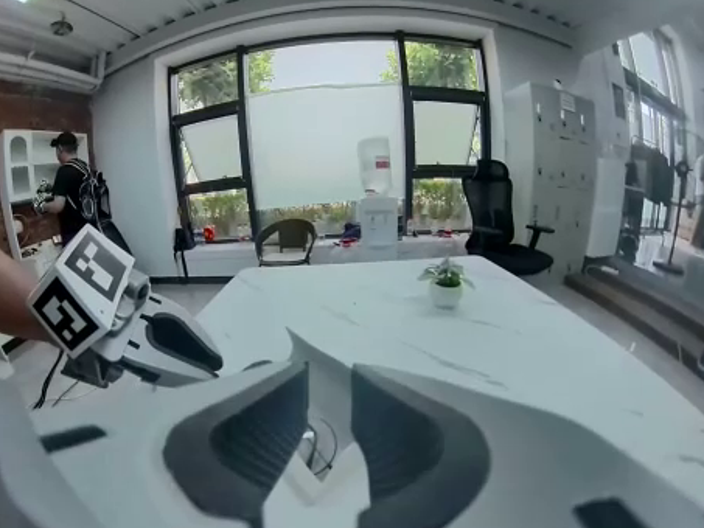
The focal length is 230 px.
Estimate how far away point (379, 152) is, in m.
1.782
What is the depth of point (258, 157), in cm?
232.9
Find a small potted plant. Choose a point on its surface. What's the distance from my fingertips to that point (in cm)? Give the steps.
Where the fingertips would meet: at (319, 360), depth: about 10.7 cm
Small potted plant: at (446, 277), depth: about 36.4 cm
Ahead = object depth - fingertip depth = 36.4 - 10.7 = 25.7 cm
Right of the fingertips: about 19.5 cm
Down from the fingertips: about -0.9 cm
Total distance = sqrt(ahead^2 + right^2 + down^2) = sqrt(25.7^2 + 19.5^2 + (-0.9)^2) = 32.3 cm
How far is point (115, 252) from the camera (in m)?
0.178
